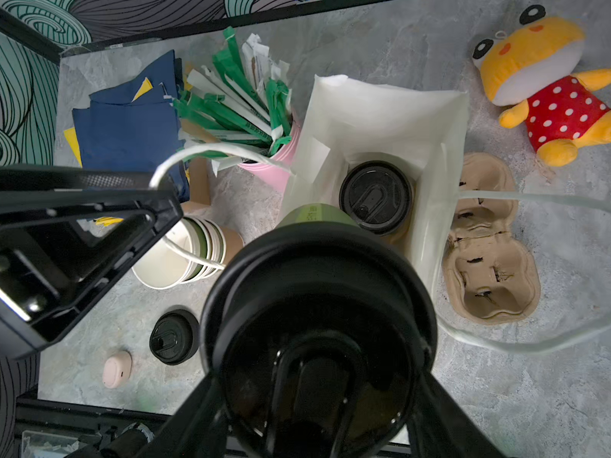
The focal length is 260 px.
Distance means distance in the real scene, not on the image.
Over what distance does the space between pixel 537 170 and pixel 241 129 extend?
44.8 centimetres

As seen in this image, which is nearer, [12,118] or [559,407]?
[559,407]

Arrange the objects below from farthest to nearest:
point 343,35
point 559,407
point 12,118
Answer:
point 12,118, point 343,35, point 559,407

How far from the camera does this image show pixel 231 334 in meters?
0.077

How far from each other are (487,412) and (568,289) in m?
0.210

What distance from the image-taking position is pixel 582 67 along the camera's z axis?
37.1 cm

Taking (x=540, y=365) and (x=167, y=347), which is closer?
(x=540, y=365)

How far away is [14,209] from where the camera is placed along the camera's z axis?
106mm

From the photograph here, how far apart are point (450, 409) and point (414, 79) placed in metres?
0.486

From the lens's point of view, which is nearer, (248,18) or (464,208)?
(464,208)

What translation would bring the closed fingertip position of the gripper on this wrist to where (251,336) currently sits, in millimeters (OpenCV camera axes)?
(-20, -19, -17)

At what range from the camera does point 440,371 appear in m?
0.396

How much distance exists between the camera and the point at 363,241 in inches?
3.17

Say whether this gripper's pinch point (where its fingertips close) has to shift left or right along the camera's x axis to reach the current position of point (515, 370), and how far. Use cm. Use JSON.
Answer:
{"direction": "right", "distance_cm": 31.1}

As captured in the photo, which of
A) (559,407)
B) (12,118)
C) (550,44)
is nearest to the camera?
(550,44)

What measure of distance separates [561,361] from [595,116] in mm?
324

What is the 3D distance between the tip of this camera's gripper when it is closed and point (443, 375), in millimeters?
404

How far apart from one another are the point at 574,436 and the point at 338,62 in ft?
2.157

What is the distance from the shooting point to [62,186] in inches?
5.54

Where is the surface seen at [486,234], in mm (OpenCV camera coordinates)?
(245, 7, 337)

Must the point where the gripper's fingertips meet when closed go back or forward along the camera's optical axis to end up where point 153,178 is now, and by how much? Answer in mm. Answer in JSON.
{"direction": "forward", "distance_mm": 61}

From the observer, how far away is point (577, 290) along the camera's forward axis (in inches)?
14.15

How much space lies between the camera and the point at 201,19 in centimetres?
54.9

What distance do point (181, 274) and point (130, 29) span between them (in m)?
0.582

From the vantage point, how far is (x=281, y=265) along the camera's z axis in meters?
0.080

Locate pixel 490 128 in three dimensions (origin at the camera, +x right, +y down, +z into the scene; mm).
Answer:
(298, -152, 399)

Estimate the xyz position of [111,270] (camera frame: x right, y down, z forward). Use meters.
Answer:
(-0.099, 0.020, 0.138)
